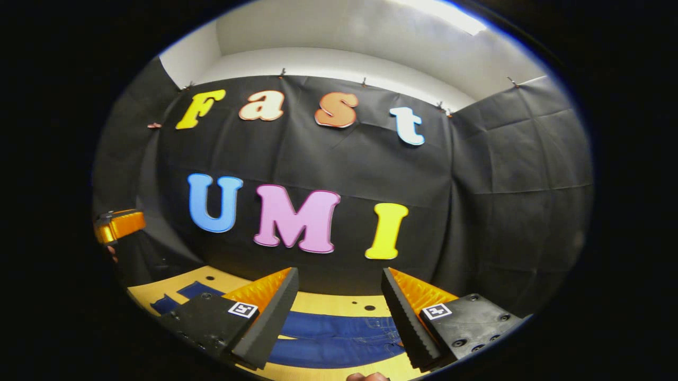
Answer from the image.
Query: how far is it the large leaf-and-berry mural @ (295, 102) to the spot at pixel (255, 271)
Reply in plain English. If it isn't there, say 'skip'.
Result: skip
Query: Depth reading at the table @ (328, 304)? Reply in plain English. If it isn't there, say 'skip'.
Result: The table @ (328, 304) lies at roughly 61.3 centimetres from the camera.
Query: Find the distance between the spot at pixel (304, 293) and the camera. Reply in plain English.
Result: The camera sees the spot at pixel (304, 293) at a depth of 67.9 centimetres.
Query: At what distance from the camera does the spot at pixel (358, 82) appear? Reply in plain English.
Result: Along the camera's viewing axis, the spot at pixel (358, 82) is 87.2 centimetres out.
